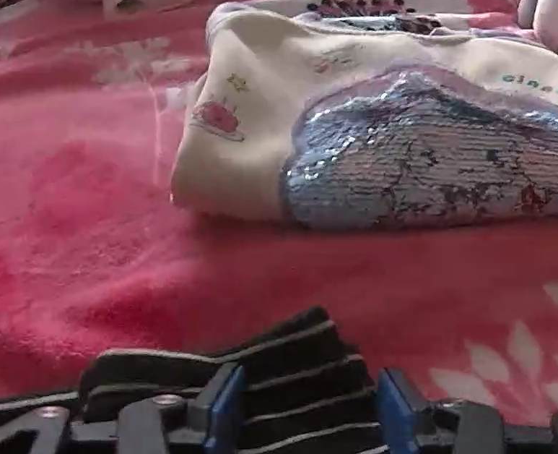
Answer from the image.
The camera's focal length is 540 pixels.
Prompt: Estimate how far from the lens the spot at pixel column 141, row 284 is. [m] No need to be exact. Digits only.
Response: 0.20

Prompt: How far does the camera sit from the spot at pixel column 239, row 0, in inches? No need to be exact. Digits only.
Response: 18

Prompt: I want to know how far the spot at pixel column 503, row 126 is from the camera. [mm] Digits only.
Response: 216

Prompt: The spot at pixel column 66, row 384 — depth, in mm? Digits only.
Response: 164

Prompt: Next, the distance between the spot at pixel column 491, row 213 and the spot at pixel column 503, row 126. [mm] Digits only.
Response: 40

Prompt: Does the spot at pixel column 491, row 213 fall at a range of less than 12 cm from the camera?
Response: no

